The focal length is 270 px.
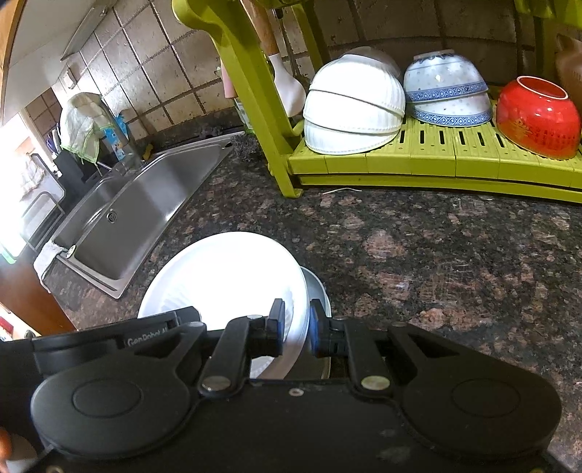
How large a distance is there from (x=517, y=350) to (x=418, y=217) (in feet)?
0.564

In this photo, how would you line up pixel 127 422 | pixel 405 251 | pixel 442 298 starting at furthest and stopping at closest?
pixel 405 251 > pixel 442 298 > pixel 127 422

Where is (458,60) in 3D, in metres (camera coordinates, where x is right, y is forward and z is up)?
(0.197, 0.237, 0.218)

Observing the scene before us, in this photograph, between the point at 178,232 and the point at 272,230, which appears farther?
the point at 178,232

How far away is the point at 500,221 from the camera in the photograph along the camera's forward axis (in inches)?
9.05

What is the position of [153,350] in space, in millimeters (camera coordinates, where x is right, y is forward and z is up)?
(-43, 68, -33)

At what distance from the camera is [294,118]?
1.256 feet

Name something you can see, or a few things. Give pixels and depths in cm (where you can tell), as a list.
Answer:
- grey metal dish [316, 289]
- white bowls [353, 106]: 25.6 cm
- rack [437, 160]: 24.7 cm

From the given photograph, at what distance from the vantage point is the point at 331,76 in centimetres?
25.9

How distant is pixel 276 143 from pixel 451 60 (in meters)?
0.245

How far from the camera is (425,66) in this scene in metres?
0.259

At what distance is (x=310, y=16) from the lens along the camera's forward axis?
343 mm

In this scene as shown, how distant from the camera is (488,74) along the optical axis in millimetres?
342

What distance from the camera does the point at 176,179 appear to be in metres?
0.778

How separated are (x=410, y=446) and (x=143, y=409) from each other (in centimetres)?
5.2

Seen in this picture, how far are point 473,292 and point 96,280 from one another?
1.859ft

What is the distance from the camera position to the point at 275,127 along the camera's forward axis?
0.300 m

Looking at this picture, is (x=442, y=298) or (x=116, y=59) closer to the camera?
(x=442, y=298)
